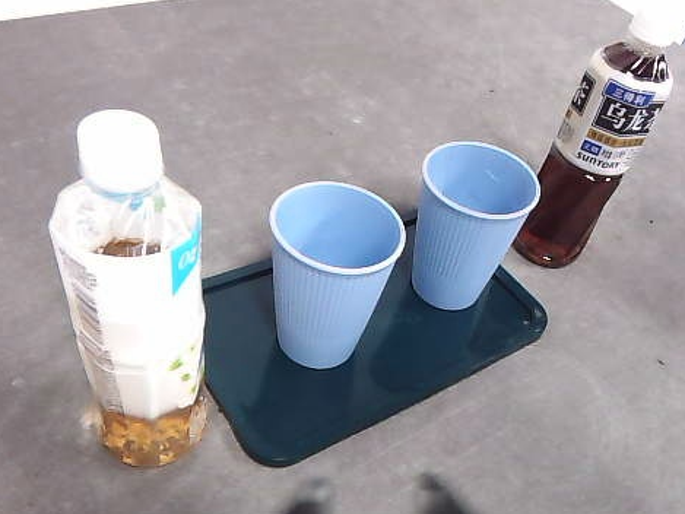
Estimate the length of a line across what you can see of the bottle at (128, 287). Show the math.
Actual size ≈ 5.7 cm
Edge pixels: (65, 289), (201, 285)
Size in pixels = √((201 - 65)² + (289 - 285)²) = 136 px
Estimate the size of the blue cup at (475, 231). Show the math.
Actual size ≈ 12.1 cm
Edge pixels: (468, 305), (484, 144)
Size in pixels = √((484 - 468)² + (305 - 144)²) = 162 px
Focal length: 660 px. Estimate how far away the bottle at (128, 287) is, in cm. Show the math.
Distance from the camera = focal length × actual size / size in pixels = 660 × 5.7 / 136 = 27.7 cm
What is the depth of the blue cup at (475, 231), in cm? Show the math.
Distance from the camera = focal length × actual size / size in pixels = 660 × 12.1 / 162 = 49.3 cm
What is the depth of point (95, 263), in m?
0.264
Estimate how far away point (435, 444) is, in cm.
44.6
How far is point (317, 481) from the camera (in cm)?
41.4
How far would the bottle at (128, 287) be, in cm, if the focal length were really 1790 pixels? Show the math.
Distance from the camera = focal length × actual size / size in pixels = 1790 × 5.7 / 136 = 75.0 cm
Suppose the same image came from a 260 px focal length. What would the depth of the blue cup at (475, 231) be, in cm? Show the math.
Distance from the camera = focal length × actual size / size in pixels = 260 × 12.1 / 162 = 19.4 cm
